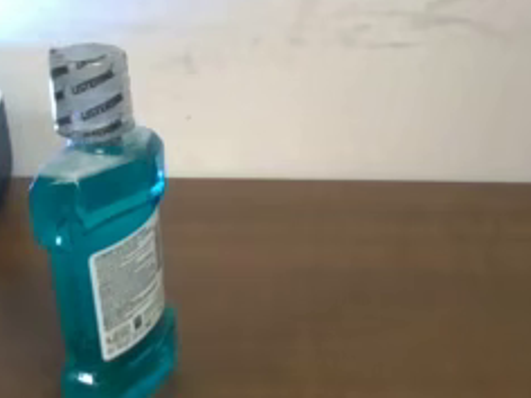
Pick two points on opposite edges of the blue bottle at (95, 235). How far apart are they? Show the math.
Actual size ≈ 5.5 cm
Endpoints: (36, 239), (157, 231)
Size in the image = sqrt((157 - 36)^2 + (239 - 231)^2) = 121 px
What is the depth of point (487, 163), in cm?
62.2
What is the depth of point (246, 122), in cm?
61.2
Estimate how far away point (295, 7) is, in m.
0.563
